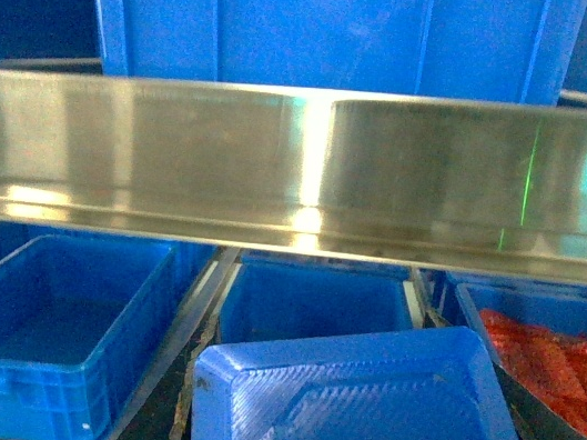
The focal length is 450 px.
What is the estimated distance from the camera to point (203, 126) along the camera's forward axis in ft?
0.854

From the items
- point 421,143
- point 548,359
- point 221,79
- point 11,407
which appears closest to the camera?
point 421,143

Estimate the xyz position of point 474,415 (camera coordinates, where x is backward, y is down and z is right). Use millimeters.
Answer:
(-64, 28, 26)

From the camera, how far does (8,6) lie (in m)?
0.463

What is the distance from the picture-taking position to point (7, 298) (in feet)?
2.773

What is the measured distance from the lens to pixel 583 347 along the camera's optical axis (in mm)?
787

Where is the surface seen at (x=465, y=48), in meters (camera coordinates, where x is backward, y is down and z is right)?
(-0.284, -0.106, 0.106)

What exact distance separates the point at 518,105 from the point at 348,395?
0.229 metres

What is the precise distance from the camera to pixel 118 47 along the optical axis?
11.86 inches

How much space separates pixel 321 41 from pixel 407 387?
0.877 ft

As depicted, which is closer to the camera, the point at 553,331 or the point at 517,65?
the point at 517,65

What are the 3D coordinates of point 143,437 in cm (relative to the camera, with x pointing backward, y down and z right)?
(-6.3, 3.1, -2.2)

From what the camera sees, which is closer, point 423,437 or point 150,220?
point 423,437

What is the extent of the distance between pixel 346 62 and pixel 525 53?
0.109m

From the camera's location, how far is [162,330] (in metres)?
0.906

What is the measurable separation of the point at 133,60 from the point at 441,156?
0.210m

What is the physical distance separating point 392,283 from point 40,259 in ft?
2.454

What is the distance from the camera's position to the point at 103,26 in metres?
0.301

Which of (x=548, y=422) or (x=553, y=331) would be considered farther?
(x=553, y=331)

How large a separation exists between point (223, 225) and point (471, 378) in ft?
0.754

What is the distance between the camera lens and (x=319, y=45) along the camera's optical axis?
0.293m

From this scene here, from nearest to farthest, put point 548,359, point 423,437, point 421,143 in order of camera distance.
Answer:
point 423,437 < point 421,143 < point 548,359

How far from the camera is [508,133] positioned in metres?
0.246
